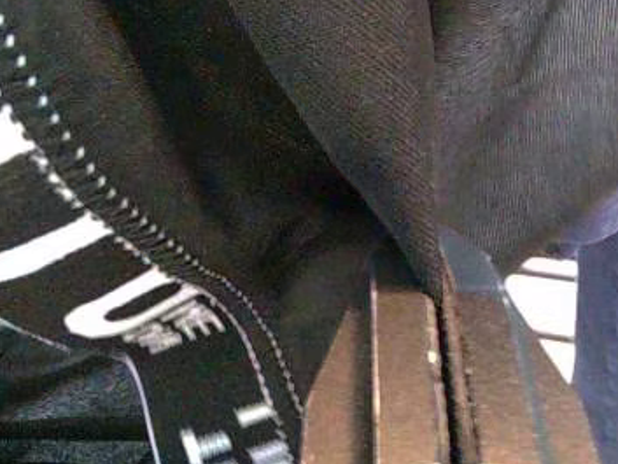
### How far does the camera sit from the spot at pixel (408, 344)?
7.5 centimeters.

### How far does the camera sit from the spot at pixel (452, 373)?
7.4 centimeters.

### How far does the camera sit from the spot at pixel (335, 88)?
7.6 centimeters.

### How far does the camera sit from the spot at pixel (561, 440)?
6.8 centimeters.

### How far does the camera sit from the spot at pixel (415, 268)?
8.2 centimeters.

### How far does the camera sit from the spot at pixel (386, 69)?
7.6 centimeters.

